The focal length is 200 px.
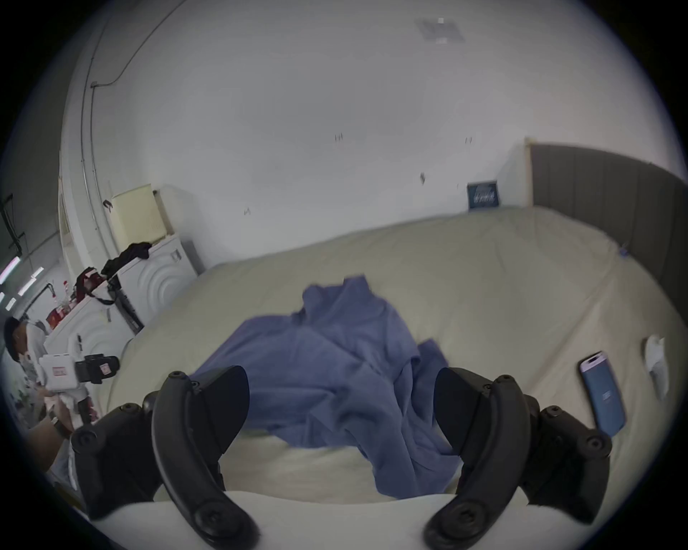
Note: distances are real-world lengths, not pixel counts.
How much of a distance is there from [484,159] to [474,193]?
0.186 meters

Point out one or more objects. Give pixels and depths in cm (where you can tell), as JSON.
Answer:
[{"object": "shirt", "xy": [334, 376], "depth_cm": 28.6}, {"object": "blue phone", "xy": [604, 395]}, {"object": "grey headboard", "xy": [611, 200]}]

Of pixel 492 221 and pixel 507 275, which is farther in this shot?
pixel 492 221

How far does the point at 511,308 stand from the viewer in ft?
0.974

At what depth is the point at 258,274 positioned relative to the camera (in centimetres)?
83.3

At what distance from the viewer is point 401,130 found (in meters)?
0.759

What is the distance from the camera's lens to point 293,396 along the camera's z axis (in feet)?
0.888

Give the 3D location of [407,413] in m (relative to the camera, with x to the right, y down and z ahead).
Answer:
(0.081, 0.175, 0.214)

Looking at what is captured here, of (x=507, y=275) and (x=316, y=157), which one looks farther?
(x=316, y=157)

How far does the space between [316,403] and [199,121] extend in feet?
5.071

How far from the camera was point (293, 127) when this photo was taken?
2.689 feet

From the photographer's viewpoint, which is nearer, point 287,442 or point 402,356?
point 287,442

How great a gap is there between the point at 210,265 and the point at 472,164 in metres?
1.823

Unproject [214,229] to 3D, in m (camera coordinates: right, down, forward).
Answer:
(-0.892, -0.315, 1.198)

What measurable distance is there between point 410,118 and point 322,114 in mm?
414

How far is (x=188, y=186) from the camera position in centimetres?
105.5

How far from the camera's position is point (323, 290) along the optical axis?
19.83 inches

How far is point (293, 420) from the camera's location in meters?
0.233
